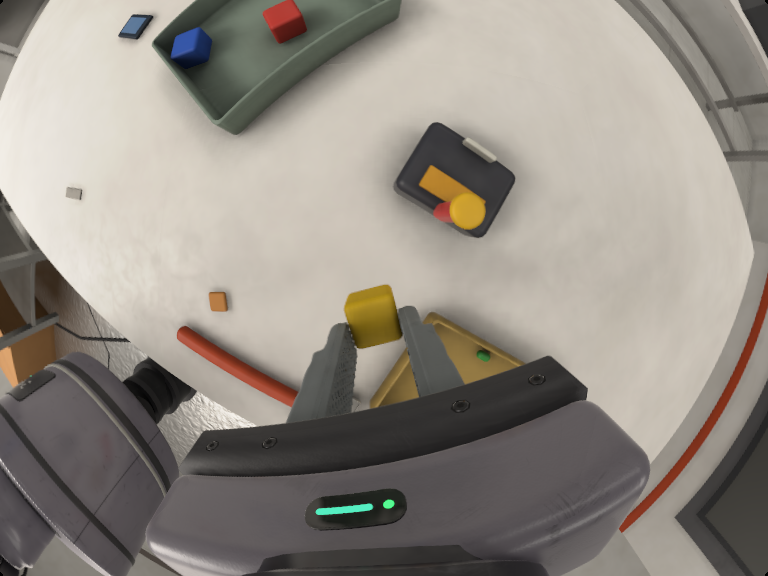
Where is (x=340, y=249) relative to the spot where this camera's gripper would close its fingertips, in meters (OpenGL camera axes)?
(-0.037, 0.065, -0.088)

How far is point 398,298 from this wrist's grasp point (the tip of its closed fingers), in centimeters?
10.5

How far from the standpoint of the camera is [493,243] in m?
0.276

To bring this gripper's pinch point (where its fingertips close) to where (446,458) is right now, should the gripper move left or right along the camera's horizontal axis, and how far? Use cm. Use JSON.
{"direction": "right", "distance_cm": 1.7}

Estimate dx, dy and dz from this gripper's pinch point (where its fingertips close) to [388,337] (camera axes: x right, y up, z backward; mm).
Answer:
(7, -3, 5)

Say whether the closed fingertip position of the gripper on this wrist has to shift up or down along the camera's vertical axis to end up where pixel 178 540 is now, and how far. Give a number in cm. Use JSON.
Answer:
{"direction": "down", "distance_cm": 2.4}

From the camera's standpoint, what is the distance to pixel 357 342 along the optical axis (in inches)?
7.05

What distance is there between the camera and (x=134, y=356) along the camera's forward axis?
1100 millimetres

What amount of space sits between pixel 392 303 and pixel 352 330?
3.0 centimetres

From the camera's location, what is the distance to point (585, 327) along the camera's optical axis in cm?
30.7

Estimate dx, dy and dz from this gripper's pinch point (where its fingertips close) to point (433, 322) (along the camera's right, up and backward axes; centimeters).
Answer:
(5.1, -0.4, -8.0)

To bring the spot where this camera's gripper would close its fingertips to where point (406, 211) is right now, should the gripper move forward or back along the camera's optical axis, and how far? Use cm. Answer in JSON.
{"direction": "forward", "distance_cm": 8.2}

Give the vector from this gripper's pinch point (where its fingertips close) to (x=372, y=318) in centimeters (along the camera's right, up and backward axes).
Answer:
(-0.2, 1.0, 0.8)

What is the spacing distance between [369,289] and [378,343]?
0.125 ft

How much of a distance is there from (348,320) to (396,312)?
30 mm

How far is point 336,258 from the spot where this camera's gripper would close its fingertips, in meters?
0.114

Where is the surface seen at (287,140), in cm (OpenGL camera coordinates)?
(-9.4, 14.3, -24.3)

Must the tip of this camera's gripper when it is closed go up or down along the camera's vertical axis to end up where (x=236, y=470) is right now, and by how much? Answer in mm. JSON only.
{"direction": "down", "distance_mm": 17}

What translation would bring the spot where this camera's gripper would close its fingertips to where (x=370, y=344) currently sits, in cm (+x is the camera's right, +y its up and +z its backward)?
(-0.4, -0.8, 0.4)

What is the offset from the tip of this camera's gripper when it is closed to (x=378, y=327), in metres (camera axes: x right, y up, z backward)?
(0.001, 0.004, 0.007)
